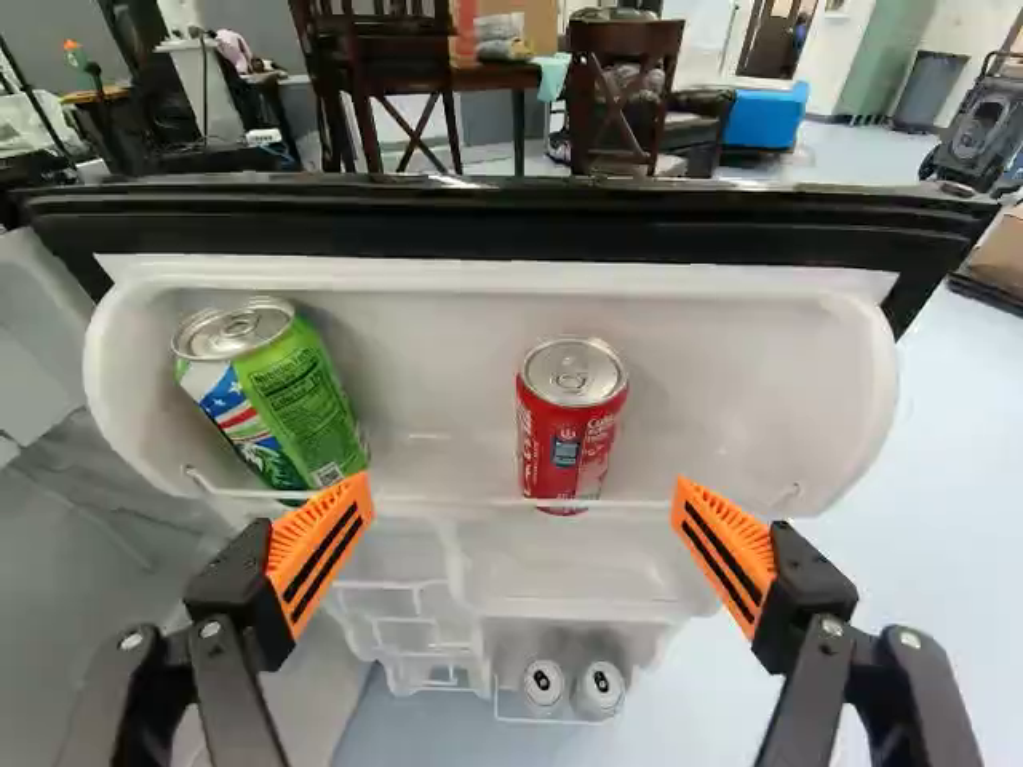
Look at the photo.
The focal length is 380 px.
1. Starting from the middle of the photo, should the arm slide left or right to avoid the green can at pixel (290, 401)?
right
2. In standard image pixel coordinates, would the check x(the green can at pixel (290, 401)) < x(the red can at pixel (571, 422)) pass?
yes
